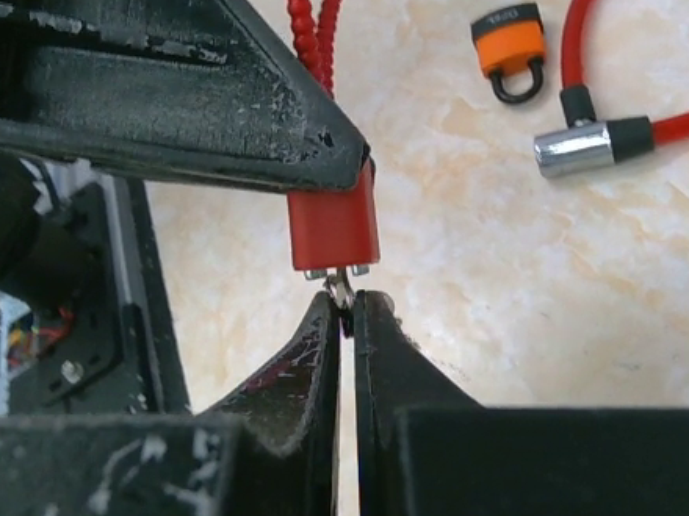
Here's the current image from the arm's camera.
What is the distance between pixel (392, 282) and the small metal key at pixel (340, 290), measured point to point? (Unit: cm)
Somewhere around 23 cm.
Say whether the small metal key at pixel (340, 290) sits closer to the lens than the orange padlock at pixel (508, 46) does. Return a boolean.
true
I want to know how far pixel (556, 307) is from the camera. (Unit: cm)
31 cm or so.
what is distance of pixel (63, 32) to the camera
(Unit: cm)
Approximately 12 cm.
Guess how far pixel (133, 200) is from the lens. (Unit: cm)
Around 53 cm.
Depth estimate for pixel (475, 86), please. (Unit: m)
Pixel (475, 86) sits about 0.40 m away.
